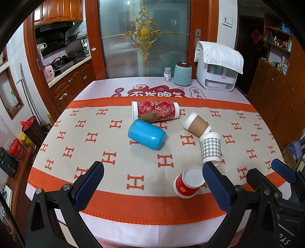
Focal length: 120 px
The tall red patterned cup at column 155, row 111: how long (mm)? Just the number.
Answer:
172
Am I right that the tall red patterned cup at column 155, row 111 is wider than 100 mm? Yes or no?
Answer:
no
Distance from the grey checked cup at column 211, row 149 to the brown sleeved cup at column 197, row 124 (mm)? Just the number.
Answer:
103
